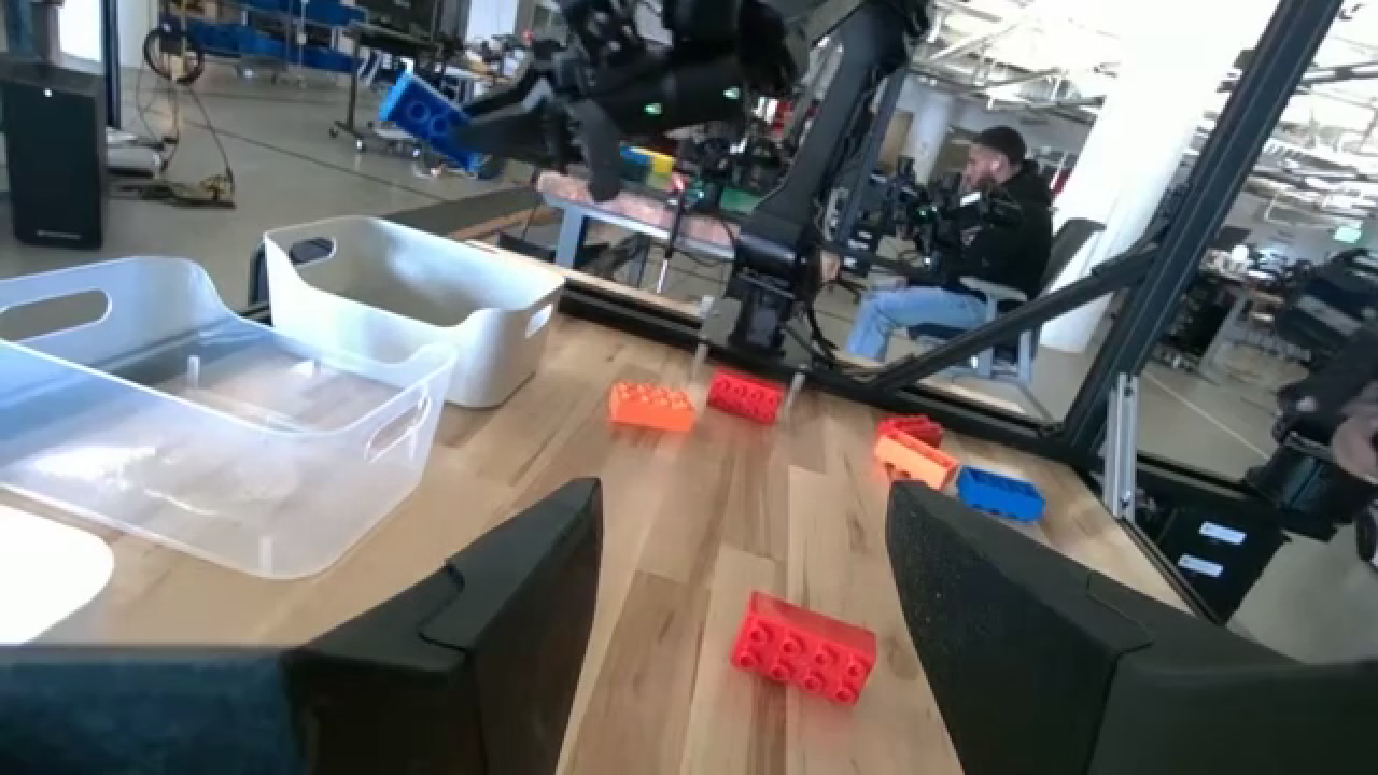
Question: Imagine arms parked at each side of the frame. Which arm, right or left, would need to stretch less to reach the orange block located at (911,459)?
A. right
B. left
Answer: A. right

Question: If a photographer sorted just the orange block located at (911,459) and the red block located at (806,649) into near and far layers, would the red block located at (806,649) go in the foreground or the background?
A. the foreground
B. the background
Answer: A. the foreground

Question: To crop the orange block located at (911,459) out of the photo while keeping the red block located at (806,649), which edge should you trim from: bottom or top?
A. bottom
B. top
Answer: B. top

